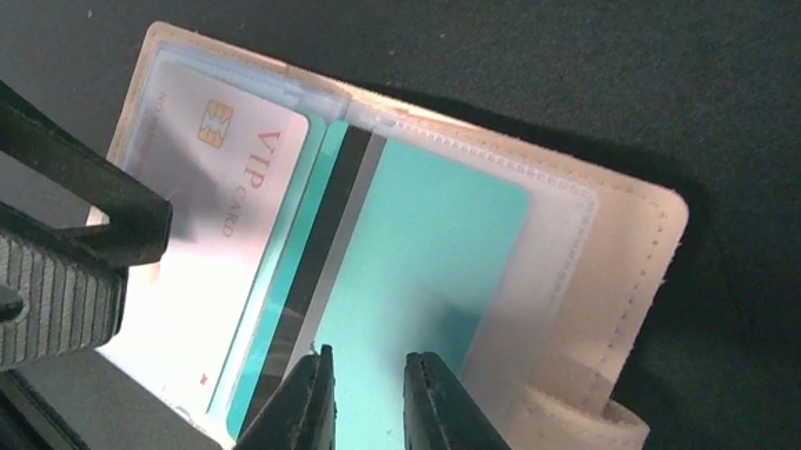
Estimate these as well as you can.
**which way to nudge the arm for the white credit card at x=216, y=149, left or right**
Confirmed: left.

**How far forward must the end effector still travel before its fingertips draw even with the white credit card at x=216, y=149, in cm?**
Close to 6 cm.

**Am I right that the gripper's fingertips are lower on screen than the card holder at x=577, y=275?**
Yes.

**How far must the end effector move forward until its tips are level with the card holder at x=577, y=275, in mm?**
About 6 mm, forward only.

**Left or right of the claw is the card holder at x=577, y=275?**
Going by the photo, right.

